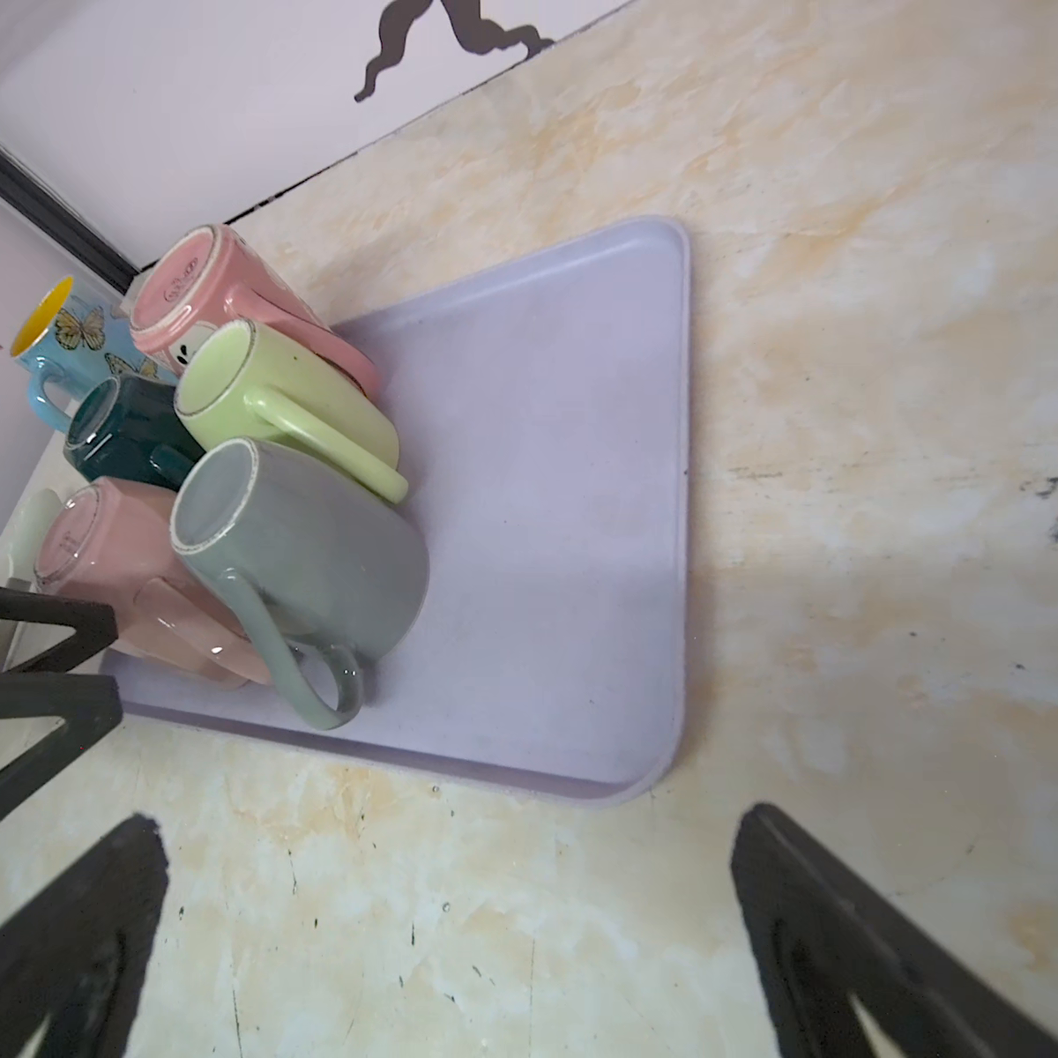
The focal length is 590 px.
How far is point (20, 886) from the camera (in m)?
0.38
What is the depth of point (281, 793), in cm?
29.7
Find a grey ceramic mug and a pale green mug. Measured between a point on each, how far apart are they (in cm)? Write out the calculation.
Grey ceramic mug: pixel (316, 563), depth ≈ 25.2 cm
Pale green mug: pixel (257, 387), depth ≈ 28.5 cm
Offset in the image plane ≈ 8.4 cm
Depth offset = 28.5 − 25.2 = 3.3 cm
Total distance = √(offset in the image plane² + depth offset²) = √(8.4² + 3.3²) = 9.0 cm
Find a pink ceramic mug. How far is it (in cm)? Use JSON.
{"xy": [104, 556], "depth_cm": 27.2}
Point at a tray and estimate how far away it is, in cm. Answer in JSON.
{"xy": [527, 692], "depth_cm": 24.8}
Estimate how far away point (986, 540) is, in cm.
19.1
